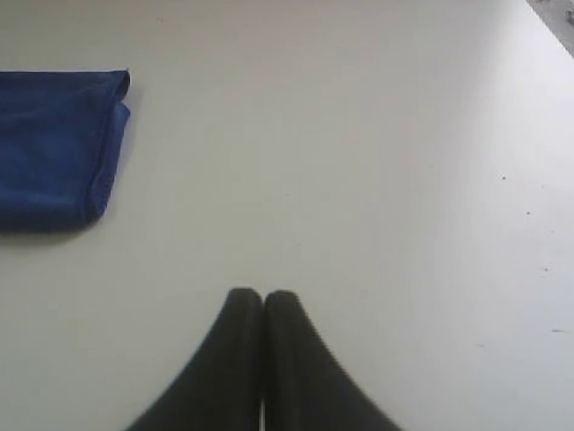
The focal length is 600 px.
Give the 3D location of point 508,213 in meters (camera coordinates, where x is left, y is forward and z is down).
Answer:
(-0.139, 0.386, -0.002)

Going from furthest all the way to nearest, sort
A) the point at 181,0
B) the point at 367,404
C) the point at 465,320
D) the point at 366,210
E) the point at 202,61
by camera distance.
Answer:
the point at 181,0 > the point at 202,61 > the point at 366,210 > the point at 465,320 > the point at 367,404

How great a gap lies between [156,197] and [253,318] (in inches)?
11.51

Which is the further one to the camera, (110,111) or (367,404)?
(110,111)

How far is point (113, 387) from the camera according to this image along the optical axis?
27.7 centimetres

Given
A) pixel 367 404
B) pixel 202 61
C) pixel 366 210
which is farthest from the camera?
pixel 202 61

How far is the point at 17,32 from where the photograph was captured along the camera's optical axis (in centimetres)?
57.1

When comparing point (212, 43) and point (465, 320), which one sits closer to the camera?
point (465, 320)

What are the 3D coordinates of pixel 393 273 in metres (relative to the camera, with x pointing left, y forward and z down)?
(-0.059, 0.340, 0.032)

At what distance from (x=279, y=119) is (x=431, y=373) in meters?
0.238

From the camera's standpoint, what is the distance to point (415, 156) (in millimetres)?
431

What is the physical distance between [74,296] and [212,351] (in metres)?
0.249

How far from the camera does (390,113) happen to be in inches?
18.74

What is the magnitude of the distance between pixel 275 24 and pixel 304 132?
0.205 metres

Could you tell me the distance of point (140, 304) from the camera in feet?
1.034

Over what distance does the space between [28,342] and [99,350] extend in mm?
35

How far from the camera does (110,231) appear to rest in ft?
1.170

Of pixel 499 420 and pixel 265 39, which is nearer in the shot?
pixel 499 420

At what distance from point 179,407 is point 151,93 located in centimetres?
44.1

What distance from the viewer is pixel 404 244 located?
0.360 metres

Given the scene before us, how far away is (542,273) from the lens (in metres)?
0.346

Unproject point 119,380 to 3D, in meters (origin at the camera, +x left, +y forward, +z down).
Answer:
(0.077, 0.281, 0.076)

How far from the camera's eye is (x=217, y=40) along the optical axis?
0.573 metres
